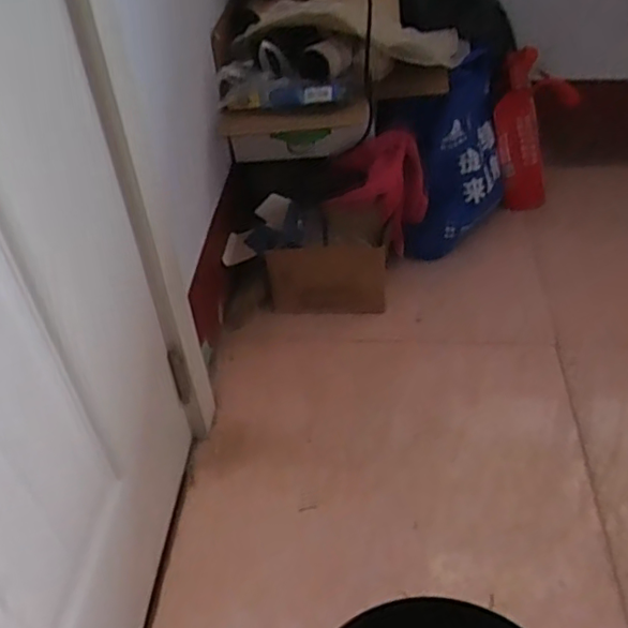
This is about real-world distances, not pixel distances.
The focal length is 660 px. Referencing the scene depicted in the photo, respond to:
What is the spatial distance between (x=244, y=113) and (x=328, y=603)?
81.4cm

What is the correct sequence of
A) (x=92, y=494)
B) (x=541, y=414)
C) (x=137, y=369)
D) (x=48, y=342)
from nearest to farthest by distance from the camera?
1. (x=48, y=342)
2. (x=92, y=494)
3. (x=137, y=369)
4. (x=541, y=414)

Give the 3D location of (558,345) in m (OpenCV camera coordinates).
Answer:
(0.461, 0.060, 1.247)

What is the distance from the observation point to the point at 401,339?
4.156 feet

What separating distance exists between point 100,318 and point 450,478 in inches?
23.63

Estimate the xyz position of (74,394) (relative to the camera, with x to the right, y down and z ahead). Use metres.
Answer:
(-0.235, 0.079, 0.649)

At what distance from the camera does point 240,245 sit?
1210 millimetres

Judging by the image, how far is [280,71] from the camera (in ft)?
3.634

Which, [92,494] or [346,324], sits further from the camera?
[346,324]

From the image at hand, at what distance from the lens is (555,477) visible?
999 mm

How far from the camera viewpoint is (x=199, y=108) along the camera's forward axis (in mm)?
1085

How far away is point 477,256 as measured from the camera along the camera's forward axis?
1.373 meters

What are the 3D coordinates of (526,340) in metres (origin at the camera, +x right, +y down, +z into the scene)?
(0.408, 0.050, 1.270)

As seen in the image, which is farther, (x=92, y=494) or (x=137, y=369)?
(x=137, y=369)

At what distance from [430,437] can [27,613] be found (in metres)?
0.685

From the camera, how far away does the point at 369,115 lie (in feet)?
3.839

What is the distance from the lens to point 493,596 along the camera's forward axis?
0.865 metres

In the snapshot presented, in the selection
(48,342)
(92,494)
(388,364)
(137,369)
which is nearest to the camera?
(48,342)

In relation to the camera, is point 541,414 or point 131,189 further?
point 541,414

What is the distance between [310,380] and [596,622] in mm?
568

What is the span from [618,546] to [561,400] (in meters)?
0.275

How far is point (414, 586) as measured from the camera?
34.81 inches

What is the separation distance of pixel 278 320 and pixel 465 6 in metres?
0.714
